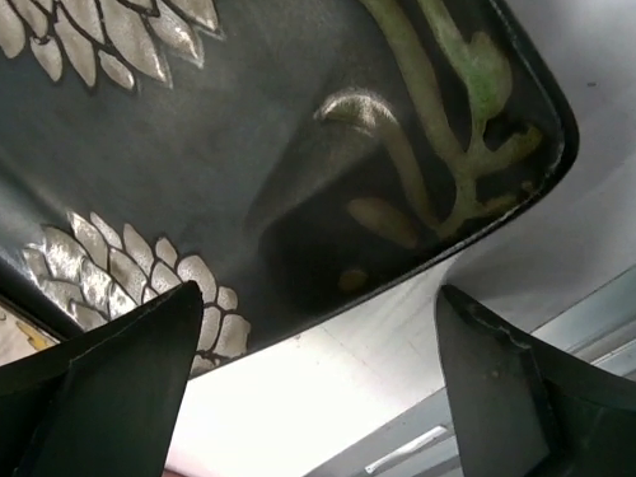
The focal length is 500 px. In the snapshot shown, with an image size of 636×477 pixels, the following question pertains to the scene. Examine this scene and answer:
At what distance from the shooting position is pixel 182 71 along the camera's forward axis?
12.7 centimetres

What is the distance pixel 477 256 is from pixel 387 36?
65 millimetres

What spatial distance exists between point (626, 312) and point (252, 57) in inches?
4.76

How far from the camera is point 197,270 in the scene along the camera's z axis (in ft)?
0.569

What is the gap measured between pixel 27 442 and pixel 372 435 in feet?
0.577

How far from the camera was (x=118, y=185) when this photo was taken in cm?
16.7

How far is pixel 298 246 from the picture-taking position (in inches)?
5.59

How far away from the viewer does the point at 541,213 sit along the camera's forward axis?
116 millimetres

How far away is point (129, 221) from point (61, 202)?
0.029 meters

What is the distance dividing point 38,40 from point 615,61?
0.475 ft

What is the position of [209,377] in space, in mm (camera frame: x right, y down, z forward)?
(-53, 67, 243)

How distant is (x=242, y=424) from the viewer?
261 mm

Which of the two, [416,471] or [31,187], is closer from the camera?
[31,187]

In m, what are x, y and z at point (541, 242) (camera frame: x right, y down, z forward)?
(0.056, 0.001, 0.121)

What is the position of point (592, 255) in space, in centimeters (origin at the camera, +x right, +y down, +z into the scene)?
(6.7, 0.4, 11.8)

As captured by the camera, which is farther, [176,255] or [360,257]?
[176,255]

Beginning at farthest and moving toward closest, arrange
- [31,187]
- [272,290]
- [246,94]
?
[31,187] > [272,290] > [246,94]

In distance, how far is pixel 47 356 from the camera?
91 millimetres

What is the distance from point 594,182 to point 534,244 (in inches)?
0.88

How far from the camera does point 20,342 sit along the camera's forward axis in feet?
0.965

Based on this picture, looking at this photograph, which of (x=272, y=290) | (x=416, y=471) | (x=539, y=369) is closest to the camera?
(x=539, y=369)

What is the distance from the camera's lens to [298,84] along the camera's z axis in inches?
4.47

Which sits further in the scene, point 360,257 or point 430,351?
point 430,351
